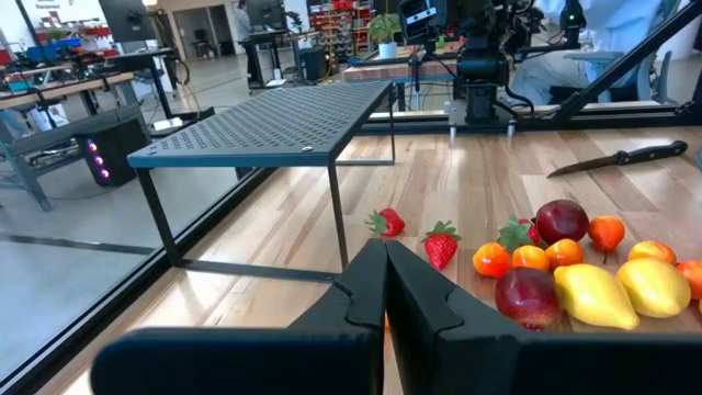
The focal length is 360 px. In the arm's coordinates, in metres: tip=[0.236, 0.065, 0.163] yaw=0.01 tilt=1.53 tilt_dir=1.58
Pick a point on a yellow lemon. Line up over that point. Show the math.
Yellow lemon: at (654, 281)
Spot straight below the gripper: below the image
Error right in the image: about 0.206 m
Error up in the image: about 0.131 m
Image right, in the arm's axes = (cos(yaw), sin(yaw)) = (cos(0.01), sin(0.01)) = (1.000, 0.010)
Image up, in the arm's axes = (-sin(yaw), cos(yaw)) = (-0.010, 1.000)
Move = error right * image right + error up * image up = 0.206 * (1.000, 0.010) + 0.131 * (-0.010, 1.000) = (0.205, 0.133) m
Target = tip + move = (0.236, 0.065) + (0.205, 0.133) = (0.441, 0.198) m
Distance to move = sqrt(0.205^2 + 0.133^2) = 0.244 m
Lined up to begin with (within 0.02 m)? 0.244 >= 0.02, so no
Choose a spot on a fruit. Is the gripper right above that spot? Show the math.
Fruit: at (593, 296)
Spot straight below the gripper: below the image
Error right in the image: about 0.158 m
Error up in the image: about 0.124 m
Image right, in the arm's axes = (cos(yaw), sin(yaw)) = (cos(0.01), sin(0.01)) = (1.000, 0.010)
Image up, in the arm's axes = (-sin(yaw), cos(yaw)) = (-0.010, 1.000)
Move = error right * image right + error up * image up = 0.158 * (1.000, 0.010) + 0.124 * (-0.010, 1.000) = (0.157, 0.126) m
Target = tip + move = (0.236, 0.065) + (0.157, 0.126) = (0.393, 0.191) m
Distance to move = sqrt(0.157^2 + 0.126^2) = 0.201 m
Lined up (within 0.02 m)? 0.201 >= 0.02, so no
